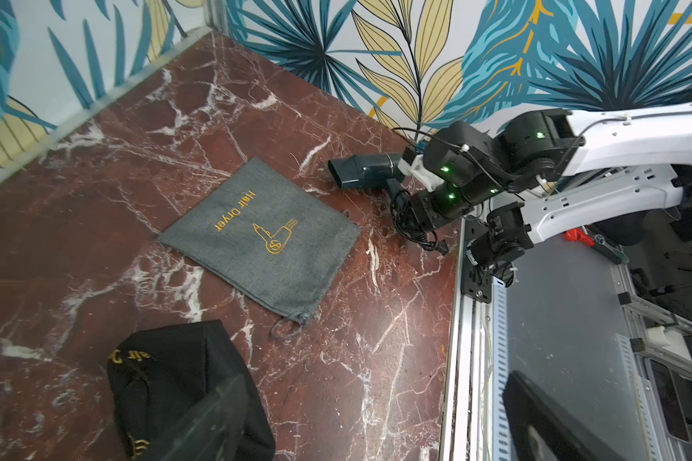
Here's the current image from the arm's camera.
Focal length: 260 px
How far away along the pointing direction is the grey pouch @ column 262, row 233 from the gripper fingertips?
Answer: Roughly 34.1 cm.
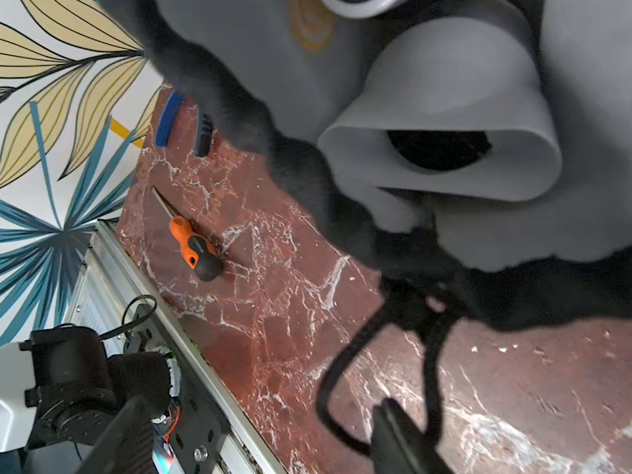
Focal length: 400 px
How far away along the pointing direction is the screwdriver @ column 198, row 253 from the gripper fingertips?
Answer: Roughly 27.2 cm.
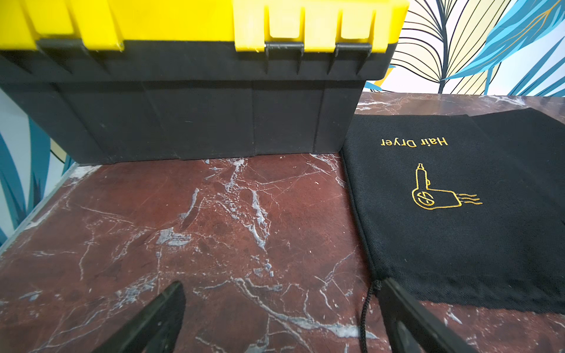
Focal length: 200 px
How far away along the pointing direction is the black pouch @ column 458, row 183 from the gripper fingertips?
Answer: Roughly 14.8 cm.
